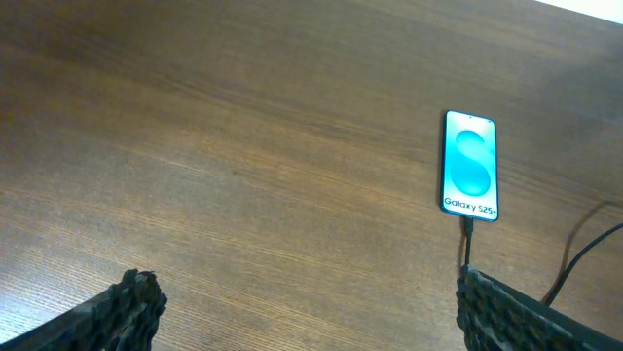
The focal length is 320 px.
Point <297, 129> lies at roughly 43.0 centimetres from the camera.
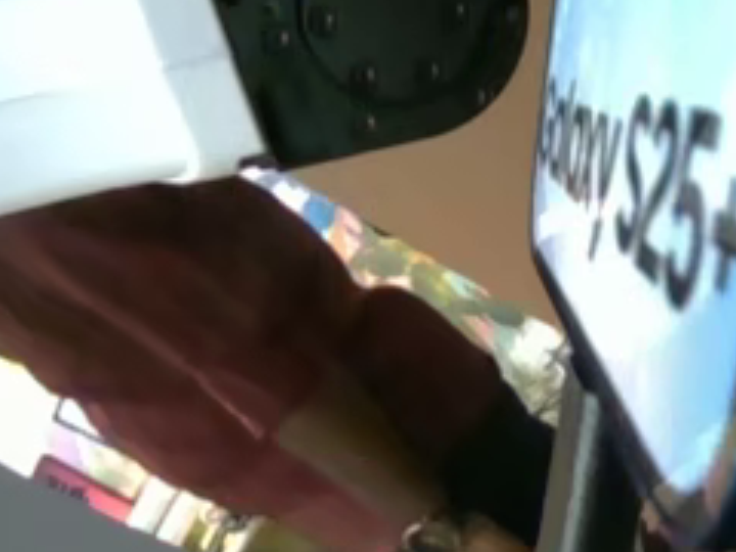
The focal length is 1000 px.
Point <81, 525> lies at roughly 34.5 centimetres from the camera.
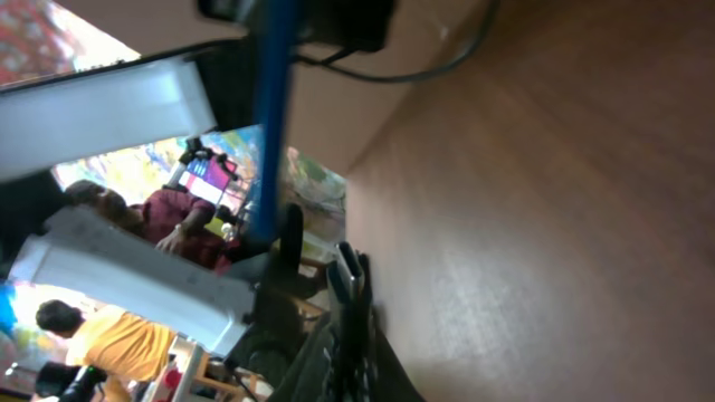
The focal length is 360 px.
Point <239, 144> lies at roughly 250.5 centimetres from the camera.
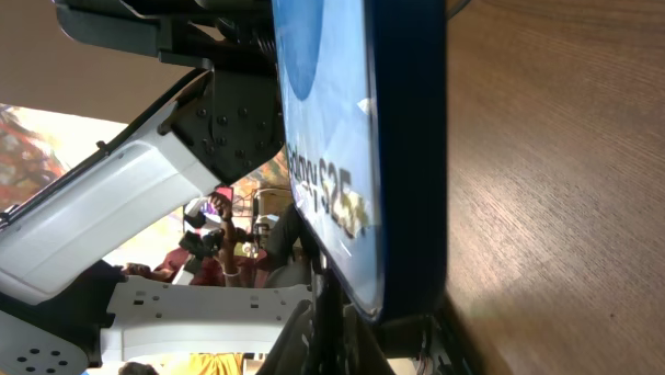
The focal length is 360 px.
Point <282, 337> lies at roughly 7.2 centimetres from the camera.
